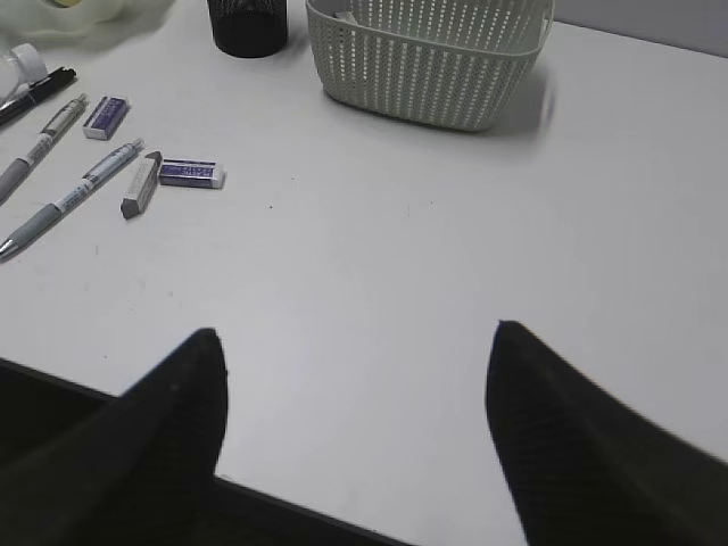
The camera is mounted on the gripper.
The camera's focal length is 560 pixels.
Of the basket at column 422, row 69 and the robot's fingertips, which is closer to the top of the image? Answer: The basket at column 422, row 69.
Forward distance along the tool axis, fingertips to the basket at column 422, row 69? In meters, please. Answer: Around 0.381 m.
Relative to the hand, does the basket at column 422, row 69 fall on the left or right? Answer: Right.
